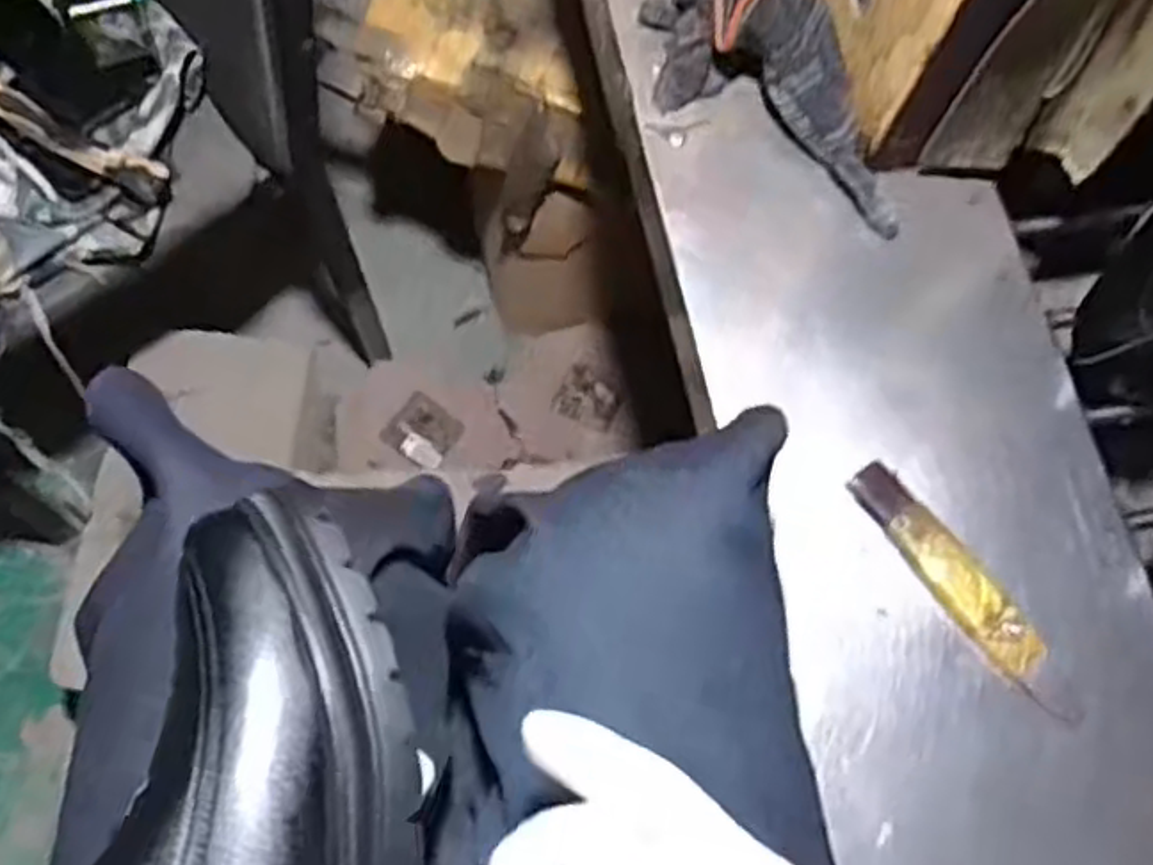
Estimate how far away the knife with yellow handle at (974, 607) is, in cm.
54.6
